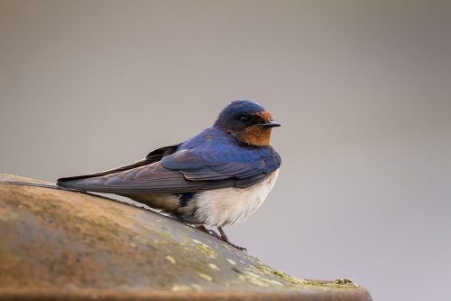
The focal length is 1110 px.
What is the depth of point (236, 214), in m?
0.622
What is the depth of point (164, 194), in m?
0.584
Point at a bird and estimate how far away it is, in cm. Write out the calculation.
Location: (201, 172)
Edge pixels: (57, 184), (277, 154)
Apparent span = √((277 - 57)² + (184 - 154)²) = 222 px
Real span ≈ 12.3 cm
Distance = focal length · real span / apparent span = 1110 · 12.3 / 222 = 61.5 cm
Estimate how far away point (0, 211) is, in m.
0.426
